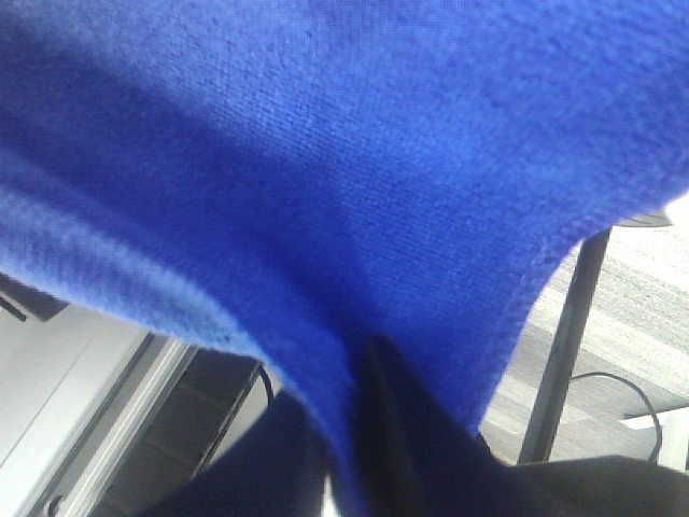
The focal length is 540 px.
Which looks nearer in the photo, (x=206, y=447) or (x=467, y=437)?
(x=467, y=437)

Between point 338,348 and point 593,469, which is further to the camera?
point 593,469

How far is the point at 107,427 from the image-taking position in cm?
35.2

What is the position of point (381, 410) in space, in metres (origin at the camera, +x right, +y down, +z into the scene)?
(0.006, 0.028, 0.089)

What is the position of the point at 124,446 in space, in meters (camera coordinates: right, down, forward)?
(-0.144, 0.135, 0.355)

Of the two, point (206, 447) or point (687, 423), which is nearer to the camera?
point (206, 447)

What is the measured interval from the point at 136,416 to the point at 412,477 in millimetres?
343

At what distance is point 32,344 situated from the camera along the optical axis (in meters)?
0.340

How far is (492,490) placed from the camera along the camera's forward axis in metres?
0.065

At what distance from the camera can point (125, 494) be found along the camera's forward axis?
0.300m

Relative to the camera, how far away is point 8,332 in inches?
13.27

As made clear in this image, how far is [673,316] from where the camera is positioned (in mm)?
2118

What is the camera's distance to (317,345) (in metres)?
0.106

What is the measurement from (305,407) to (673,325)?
2477 millimetres

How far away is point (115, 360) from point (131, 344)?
0.56 inches

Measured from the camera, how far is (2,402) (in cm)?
32.3

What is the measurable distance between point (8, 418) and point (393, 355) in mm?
310
